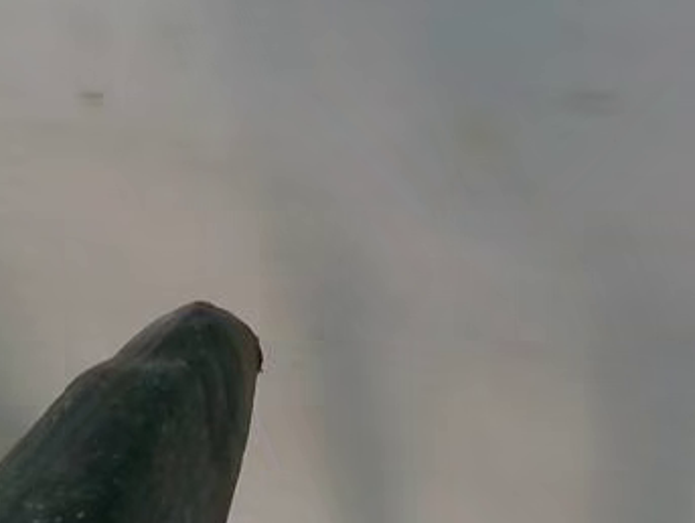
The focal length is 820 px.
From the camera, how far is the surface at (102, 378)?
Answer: 8.0 cm.
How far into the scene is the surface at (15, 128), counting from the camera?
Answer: 80.7 cm.
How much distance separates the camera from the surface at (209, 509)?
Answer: 8.5 cm.
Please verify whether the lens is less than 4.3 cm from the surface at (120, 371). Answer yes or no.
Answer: No.
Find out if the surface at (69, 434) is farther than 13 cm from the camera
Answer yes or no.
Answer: No.
